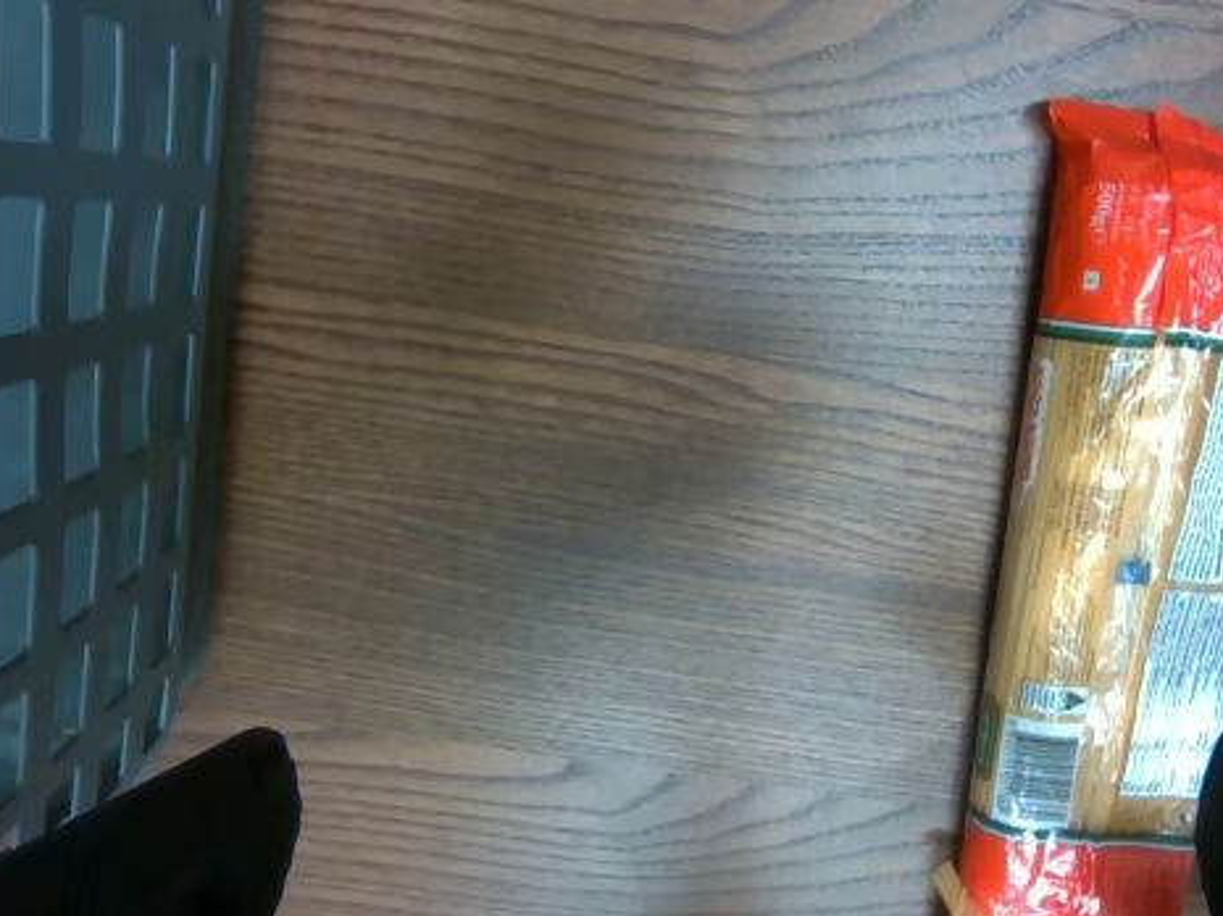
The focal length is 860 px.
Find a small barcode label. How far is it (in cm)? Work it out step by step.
Pixel: (1037, 746)
Edge pixels: (997, 768), (1075, 779)
Size in pixels = sqrt((1075 - 997)**2 + (779 - 768)**2) = 79 px
Actual size ~ 2.7 cm
Distance from the camera = focal length * actual size / size in pixels = 860 * 2.7 / 79 = 29.4 cm
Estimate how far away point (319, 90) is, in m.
0.264
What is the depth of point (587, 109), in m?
0.267
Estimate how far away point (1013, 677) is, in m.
0.295
